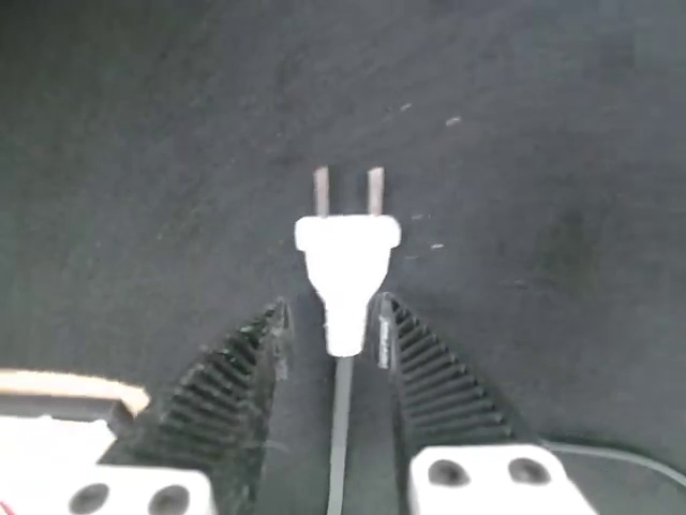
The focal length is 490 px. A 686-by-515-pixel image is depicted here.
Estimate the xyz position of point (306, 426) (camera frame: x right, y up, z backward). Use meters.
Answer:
(-0.009, -0.053, -0.146)

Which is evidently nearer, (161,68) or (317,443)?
(161,68)

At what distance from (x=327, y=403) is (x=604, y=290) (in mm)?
85

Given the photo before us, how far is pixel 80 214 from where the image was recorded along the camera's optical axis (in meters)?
0.119

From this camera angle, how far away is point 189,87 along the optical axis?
0.110 meters

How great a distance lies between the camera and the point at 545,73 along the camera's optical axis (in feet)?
0.372

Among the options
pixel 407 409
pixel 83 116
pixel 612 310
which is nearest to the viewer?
pixel 407 409

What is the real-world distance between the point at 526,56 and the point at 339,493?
0.445 feet

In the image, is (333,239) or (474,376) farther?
(333,239)

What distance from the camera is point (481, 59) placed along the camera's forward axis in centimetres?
11.1

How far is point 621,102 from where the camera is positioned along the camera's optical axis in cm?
11.7

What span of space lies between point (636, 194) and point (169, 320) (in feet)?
0.415

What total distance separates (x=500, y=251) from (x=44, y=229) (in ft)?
0.378

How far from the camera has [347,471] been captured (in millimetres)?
154

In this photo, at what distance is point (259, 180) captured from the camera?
0.118 meters

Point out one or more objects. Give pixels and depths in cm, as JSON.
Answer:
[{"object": "white two-prong plug", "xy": [345, 259], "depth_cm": 12.2}]

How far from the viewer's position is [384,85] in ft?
0.367

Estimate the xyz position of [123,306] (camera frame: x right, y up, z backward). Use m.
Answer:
(-0.056, -0.015, -0.129)
